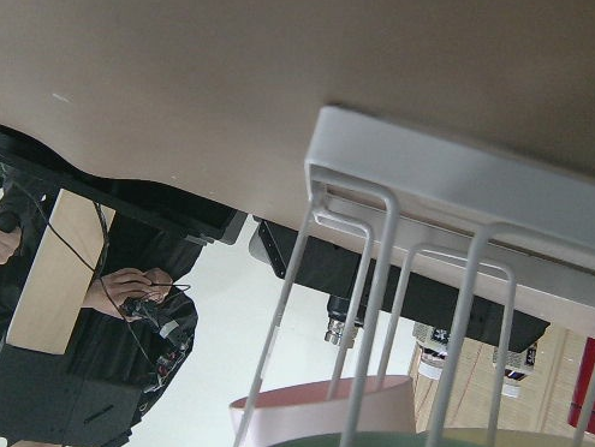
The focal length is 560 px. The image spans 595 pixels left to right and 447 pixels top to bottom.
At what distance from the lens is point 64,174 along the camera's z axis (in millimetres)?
454

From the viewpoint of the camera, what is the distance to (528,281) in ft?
0.799

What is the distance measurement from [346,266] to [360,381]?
383 mm

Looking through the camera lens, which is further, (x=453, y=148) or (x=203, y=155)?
(x=203, y=155)

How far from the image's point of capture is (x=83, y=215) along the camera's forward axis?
99.5 centimetres

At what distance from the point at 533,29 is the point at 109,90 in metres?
0.149

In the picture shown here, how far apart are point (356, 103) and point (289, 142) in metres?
0.060

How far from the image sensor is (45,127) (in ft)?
1.108

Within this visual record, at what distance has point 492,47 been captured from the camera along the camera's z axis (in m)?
0.080

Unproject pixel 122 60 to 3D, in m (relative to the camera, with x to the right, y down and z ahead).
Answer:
(-0.046, -0.043, 0.148)

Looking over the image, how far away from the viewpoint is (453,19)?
0.076m

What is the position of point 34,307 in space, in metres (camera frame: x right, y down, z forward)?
(-0.448, 0.142, 0.978)

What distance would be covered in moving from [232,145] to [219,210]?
30.9 cm

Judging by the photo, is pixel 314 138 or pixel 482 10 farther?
pixel 314 138

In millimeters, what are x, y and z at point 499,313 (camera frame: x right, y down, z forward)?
(228, 101, 624)

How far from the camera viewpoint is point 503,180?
0.123m

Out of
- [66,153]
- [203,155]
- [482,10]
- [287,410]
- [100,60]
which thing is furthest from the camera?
[66,153]

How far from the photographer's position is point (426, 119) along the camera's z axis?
11.9 cm

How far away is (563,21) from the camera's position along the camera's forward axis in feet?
0.222

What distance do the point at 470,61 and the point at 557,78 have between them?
1.3cm

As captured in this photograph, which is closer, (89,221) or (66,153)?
(66,153)

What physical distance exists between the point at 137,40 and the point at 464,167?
0.080 meters

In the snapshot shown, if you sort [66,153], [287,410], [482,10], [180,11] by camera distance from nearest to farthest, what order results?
[482,10]
[180,11]
[287,410]
[66,153]
